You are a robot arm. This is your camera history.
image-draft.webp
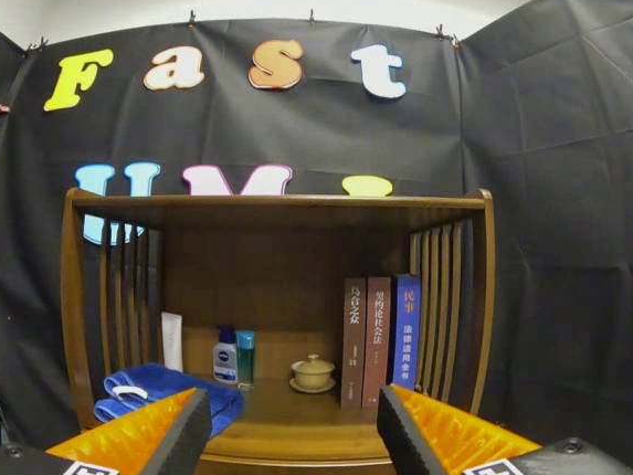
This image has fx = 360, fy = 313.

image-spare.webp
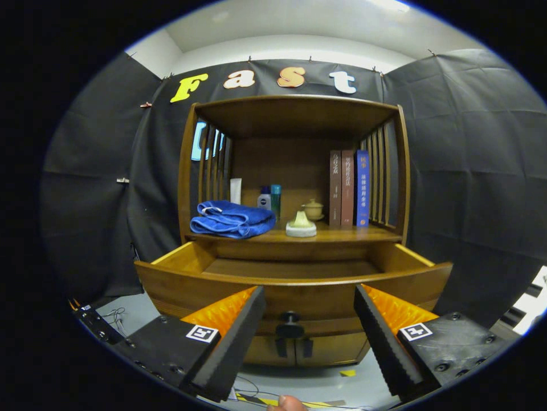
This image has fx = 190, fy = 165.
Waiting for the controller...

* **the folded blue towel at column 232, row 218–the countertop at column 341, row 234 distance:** 268 mm
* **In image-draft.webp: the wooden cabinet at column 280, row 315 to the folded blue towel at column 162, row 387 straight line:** 312 mm
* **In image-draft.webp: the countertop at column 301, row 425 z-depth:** 493 mm
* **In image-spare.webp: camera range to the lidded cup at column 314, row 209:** 625 mm
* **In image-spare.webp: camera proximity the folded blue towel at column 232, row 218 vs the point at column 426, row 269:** the point at column 426, row 269
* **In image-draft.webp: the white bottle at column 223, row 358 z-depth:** 670 mm
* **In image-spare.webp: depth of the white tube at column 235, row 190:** 672 mm
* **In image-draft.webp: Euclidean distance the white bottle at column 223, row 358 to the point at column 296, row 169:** 695 mm
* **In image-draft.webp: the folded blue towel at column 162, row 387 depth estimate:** 477 mm
